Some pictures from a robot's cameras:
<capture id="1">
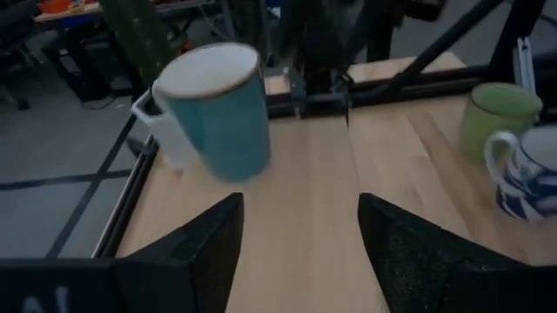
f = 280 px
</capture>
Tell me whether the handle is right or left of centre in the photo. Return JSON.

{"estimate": "right"}

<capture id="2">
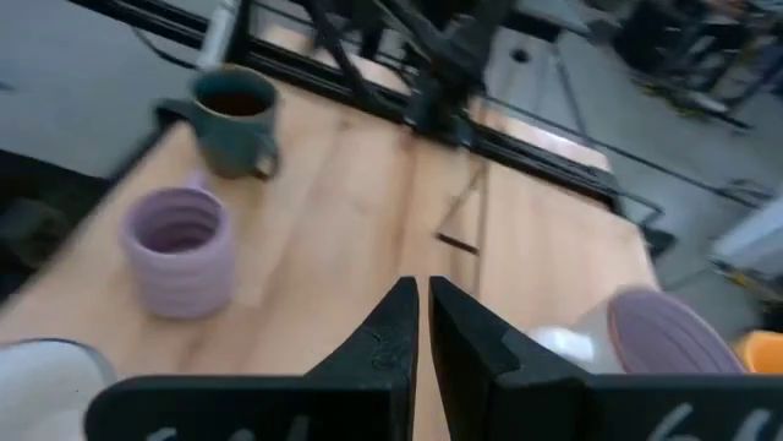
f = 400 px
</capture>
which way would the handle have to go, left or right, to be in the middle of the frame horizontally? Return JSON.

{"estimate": "right"}

